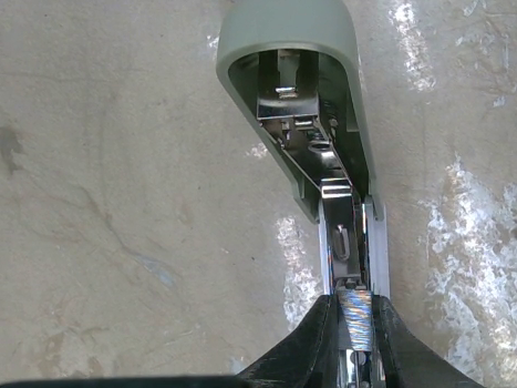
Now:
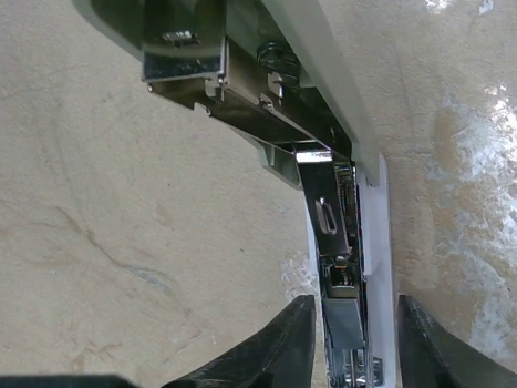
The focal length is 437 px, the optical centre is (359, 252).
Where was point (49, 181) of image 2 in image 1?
[81, 162]
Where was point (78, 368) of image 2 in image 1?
[53, 347]
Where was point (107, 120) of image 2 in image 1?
[156, 120]
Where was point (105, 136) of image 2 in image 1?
[150, 134]
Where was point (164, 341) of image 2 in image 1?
[153, 332]
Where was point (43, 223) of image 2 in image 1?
[62, 199]
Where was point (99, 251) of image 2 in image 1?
[112, 235]
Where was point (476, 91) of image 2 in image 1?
[481, 164]
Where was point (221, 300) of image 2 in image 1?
[222, 301]
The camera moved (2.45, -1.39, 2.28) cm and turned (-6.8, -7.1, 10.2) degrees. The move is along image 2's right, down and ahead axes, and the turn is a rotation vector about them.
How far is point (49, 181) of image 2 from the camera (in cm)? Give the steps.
In image 1: (81, 162)
Lens distortion: too large to triangulate
Depth by eye ≈ 19.1 cm
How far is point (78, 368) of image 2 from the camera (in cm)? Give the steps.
In image 1: (53, 347)
Lens distortion: small
With the camera's turn undone = (53, 347) rotated by (6.8, 7.1, -10.2) degrees = (148, 332)
Shift in x = 148 - 78 = 70 px
Pixels from centre = 148 - 359 = -211 px
Depth = (focal length * move right - pixels from centre * move ahead) / shift = (437 * 2.45 - (-211) * 2.28) / 70 = (1070.65 - (-481.08)) / 70 = 1551.73 / 70 = 22.2 cm
